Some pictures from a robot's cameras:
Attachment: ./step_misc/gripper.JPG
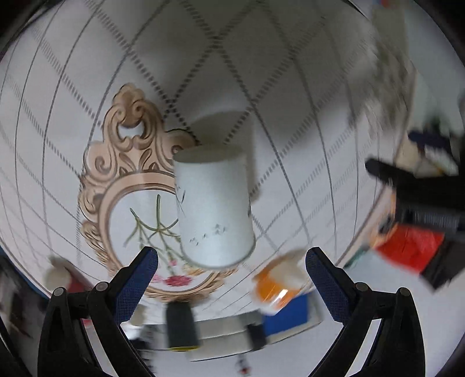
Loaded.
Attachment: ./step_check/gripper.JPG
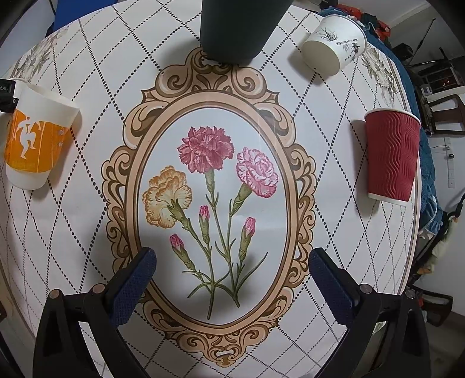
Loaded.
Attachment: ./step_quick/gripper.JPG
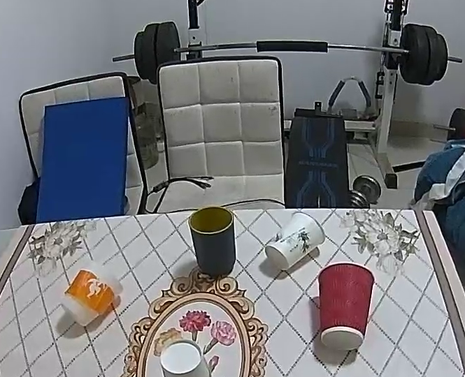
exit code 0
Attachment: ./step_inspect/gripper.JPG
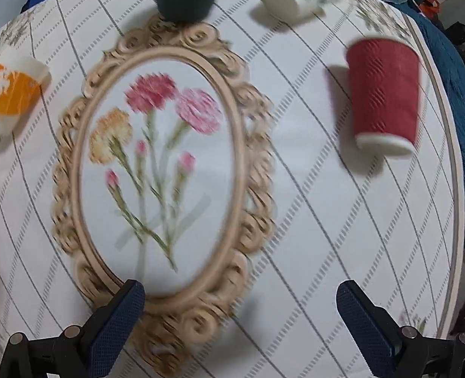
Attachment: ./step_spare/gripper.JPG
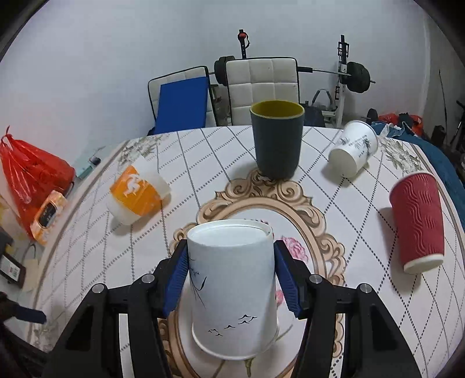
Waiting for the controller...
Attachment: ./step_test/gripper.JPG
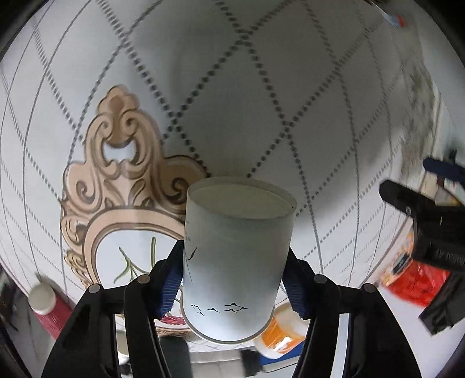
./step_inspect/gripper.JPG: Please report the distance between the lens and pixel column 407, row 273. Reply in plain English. Its depth is about 0.207 m.
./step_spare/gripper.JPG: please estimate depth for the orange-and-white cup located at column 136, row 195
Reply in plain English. Estimated at 0.189 m.
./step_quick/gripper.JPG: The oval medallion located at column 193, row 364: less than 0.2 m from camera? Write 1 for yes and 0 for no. 0
